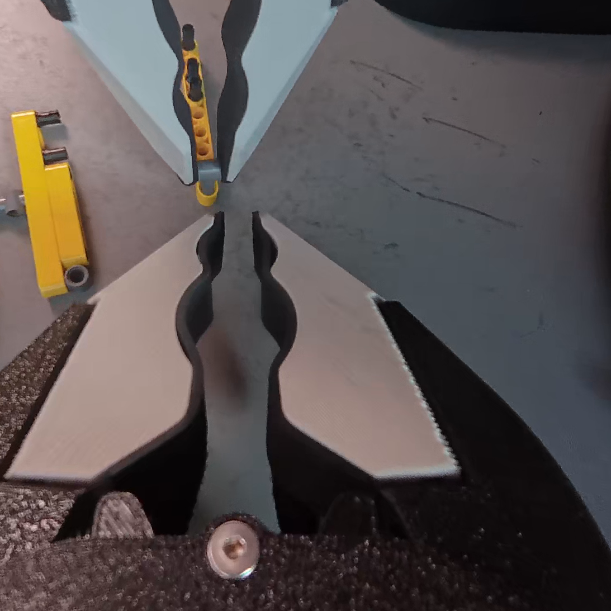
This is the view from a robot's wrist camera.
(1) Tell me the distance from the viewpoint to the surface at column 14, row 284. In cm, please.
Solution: 14.0 cm.
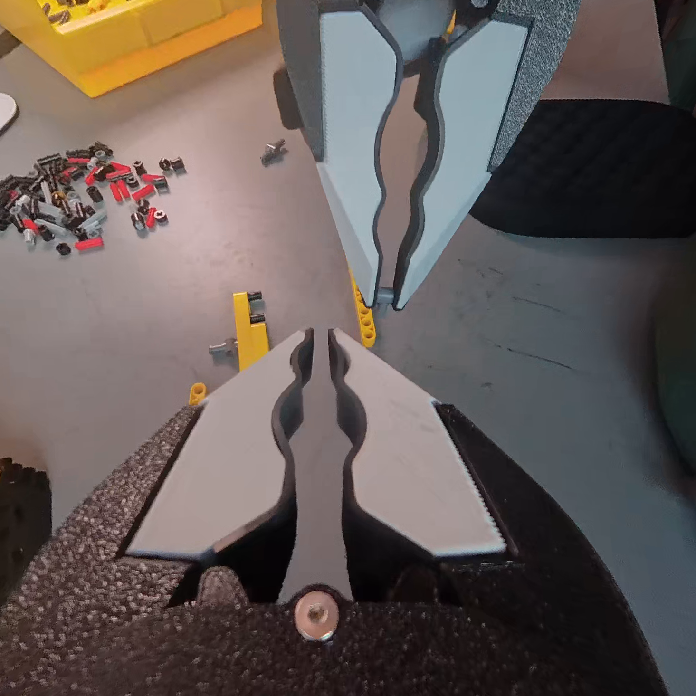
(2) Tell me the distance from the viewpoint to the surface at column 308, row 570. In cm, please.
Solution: 15.6 cm.
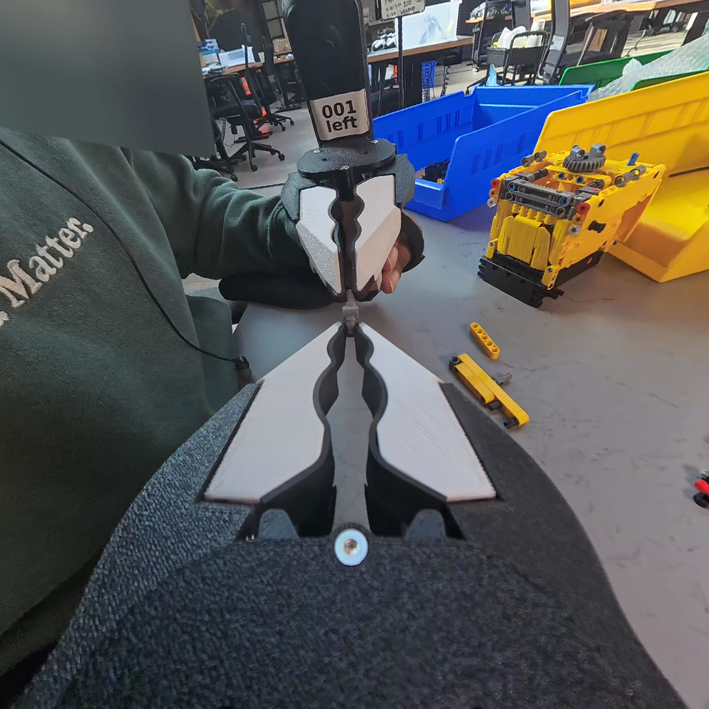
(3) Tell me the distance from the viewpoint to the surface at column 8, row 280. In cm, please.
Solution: 14.0 cm.
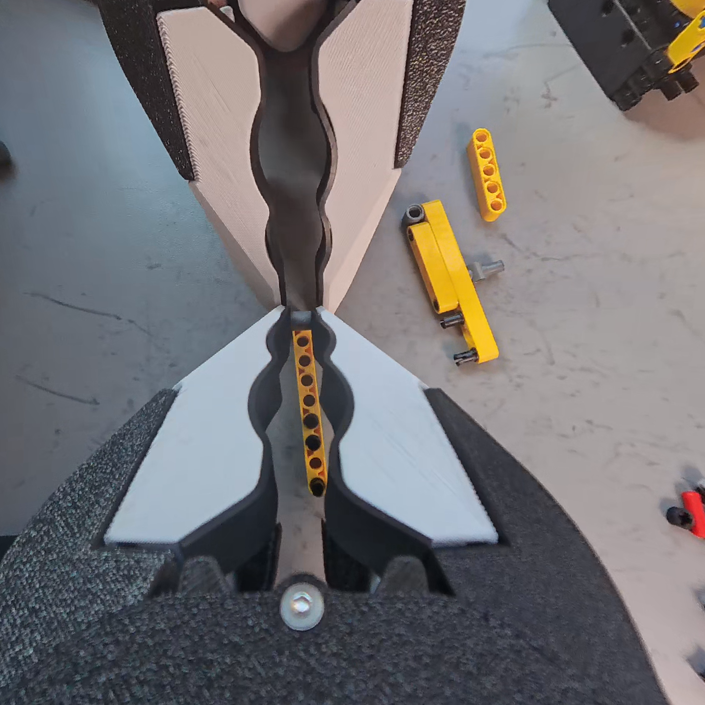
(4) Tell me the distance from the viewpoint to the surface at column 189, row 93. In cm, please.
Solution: 10.5 cm.
